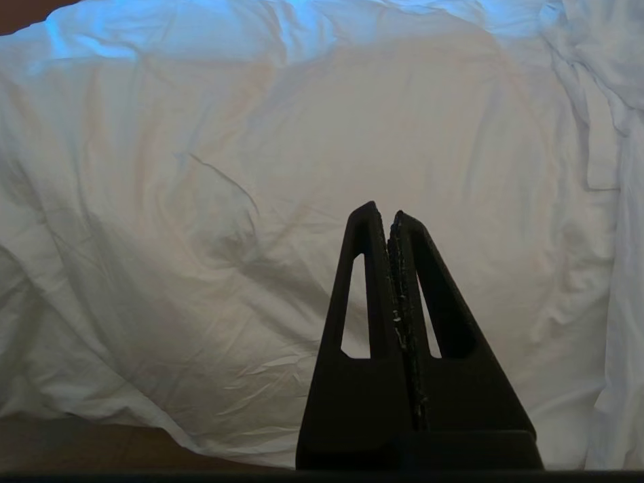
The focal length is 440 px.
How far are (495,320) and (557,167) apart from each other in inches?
6.12

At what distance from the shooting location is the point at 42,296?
463mm

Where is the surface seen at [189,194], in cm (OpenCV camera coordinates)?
(-12.6, -4.5, 43.2)

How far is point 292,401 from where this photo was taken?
0.445 metres

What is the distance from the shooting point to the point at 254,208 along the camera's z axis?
41.9 cm

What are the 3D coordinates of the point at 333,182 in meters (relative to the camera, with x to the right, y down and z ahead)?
(0.012, -0.057, 0.421)

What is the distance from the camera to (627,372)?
0.331 meters

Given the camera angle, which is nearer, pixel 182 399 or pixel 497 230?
pixel 497 230

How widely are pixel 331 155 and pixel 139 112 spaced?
211mm

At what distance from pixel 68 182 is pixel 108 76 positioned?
15.8 cm

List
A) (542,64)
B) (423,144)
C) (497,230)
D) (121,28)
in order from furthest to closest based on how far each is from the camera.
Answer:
(121,28)
(542,64)
(423,144)
(497,230)

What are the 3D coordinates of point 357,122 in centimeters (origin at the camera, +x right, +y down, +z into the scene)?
(3.8, -12.5, 45.9)

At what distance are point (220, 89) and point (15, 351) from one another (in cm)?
37.2

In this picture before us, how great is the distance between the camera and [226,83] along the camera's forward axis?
0.520 metres

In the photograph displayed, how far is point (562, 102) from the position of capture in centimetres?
44.4

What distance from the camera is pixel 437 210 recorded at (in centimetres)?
39.6

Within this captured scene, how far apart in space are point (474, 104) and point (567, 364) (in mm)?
280

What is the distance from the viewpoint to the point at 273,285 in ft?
1.379

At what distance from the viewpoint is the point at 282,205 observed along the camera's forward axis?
0.417m

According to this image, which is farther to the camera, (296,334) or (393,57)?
(393,57)

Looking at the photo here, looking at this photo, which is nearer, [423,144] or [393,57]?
[423,144]

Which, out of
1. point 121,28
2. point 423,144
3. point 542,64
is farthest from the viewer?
point 121,28

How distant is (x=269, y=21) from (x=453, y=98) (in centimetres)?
33.6
